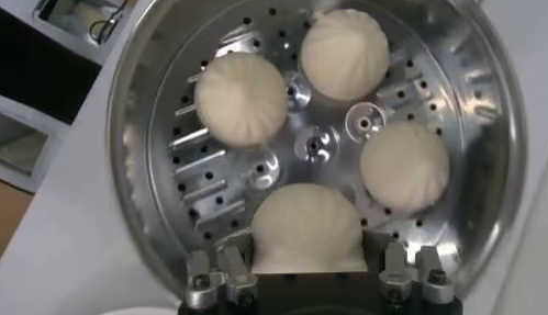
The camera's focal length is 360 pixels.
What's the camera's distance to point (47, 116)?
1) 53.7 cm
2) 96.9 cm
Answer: 2
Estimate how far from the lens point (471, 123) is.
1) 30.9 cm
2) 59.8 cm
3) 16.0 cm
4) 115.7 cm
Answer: 1
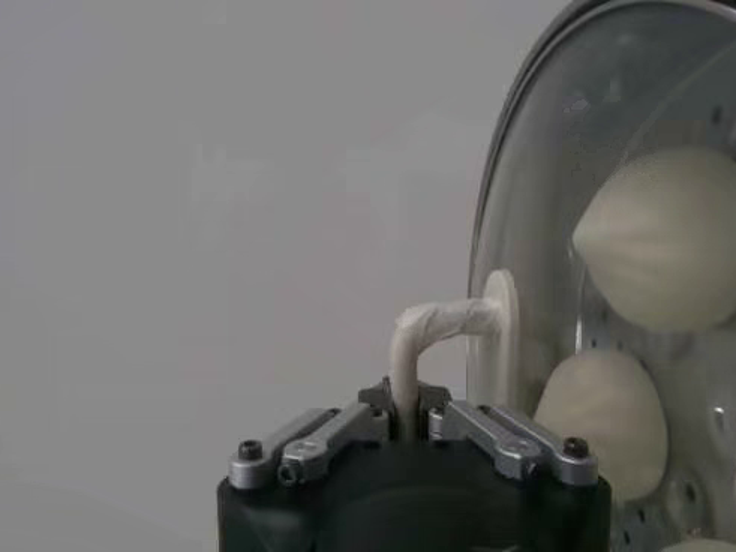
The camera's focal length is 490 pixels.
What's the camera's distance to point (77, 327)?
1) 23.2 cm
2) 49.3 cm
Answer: 2
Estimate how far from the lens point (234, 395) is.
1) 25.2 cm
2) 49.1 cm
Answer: 2
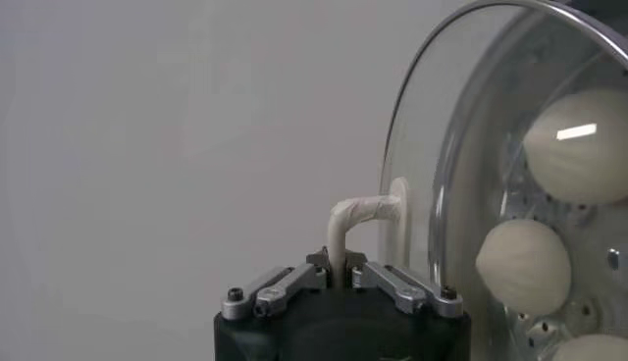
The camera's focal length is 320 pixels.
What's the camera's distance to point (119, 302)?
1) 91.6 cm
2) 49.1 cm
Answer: 2
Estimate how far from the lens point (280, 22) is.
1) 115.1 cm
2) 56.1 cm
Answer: 2
